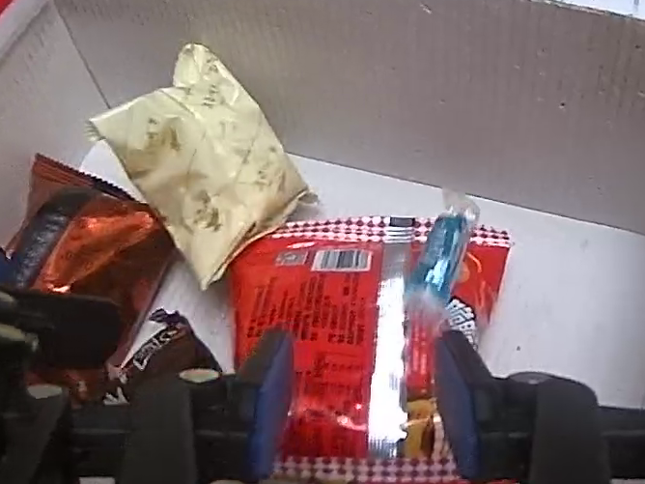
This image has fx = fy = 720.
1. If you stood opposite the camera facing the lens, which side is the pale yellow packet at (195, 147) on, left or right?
right
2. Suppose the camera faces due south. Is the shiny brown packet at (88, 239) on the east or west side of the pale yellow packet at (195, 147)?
east
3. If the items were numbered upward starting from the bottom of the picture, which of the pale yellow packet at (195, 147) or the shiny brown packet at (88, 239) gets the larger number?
the pale yellow packet
